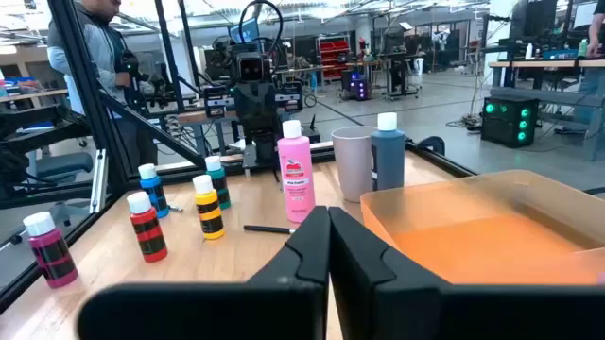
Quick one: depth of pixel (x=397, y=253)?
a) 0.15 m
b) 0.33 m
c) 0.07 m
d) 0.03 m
c) 0.07 m
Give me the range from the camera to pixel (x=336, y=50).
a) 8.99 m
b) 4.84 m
b) 4.84 m
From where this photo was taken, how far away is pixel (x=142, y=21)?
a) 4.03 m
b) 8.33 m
a) 4.03 m
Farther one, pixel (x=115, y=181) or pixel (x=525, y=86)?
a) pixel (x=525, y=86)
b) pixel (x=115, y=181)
a) pixel (x=525, y=86)
